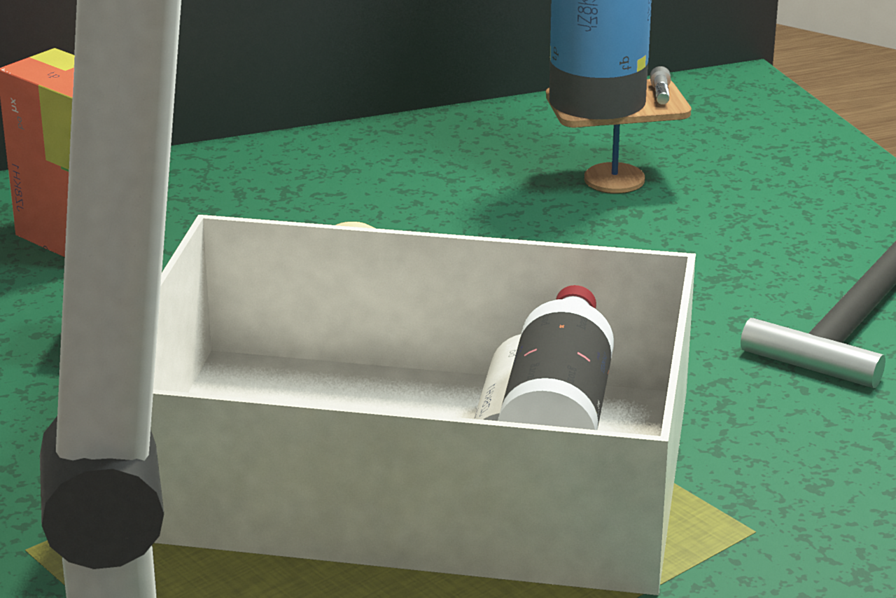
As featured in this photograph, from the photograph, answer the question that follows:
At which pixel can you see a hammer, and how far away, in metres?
(831, 332), 1.611 metres

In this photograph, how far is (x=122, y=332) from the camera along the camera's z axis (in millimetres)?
1055

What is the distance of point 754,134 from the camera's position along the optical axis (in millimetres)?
2002

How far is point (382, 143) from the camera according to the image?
198.3cm

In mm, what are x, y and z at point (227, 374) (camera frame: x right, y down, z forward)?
(-172, 58, 1593)

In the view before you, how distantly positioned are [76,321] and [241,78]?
3.090ft

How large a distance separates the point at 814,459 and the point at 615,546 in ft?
0.745

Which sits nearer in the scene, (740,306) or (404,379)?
(404,379)

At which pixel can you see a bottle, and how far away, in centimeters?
(561, 364), 136.3 centimeters

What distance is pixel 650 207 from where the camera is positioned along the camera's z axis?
185.9 cm

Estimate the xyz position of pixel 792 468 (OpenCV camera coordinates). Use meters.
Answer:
(0.249, 0.122, 1.484)

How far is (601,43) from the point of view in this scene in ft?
5.876

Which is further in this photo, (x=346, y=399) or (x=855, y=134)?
(x=855, y=134)

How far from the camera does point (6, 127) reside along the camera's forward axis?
1756mm

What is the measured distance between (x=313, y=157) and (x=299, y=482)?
650 millimetres

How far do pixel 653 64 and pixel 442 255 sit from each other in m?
0.654

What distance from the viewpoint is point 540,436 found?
130.7 cm

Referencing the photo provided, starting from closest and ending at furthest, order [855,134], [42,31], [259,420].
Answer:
[259,420] → [42,31] → [855,134]

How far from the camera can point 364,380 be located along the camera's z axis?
158.4 centimetres
